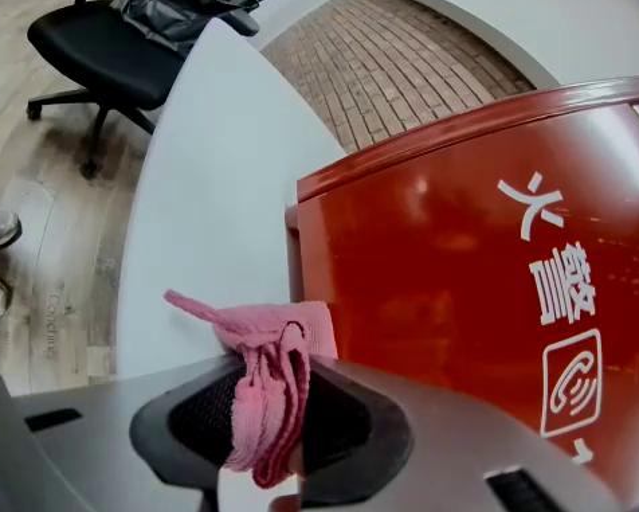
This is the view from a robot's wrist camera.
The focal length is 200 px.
**I want the depth gap: how far behind pixel column 399, row 320 is pixel column 359, row 207, in m?**
0.026

**I want the depth gap: how far behind pixel column 385, row 323 is pixel column 116, row 276, in m?**
0.386

**I want the depth gap: how far behind the bunched pink cloth located at column 262, row 371 is pixel column 220, row 294, in m?**
0.021

**I want the depth gap: how far behind pixel column 364, row 225 is pixel column 102, row 145, in m?**
0.354

**Roughly how far is pixel column 385, row 323 from the bunched pink cloth located at column 262, row 371 in the actual scene, in m?**
0.070

**How far is pixel column 359, row 207 from pixel column 102, row 145, in m?**
1.075

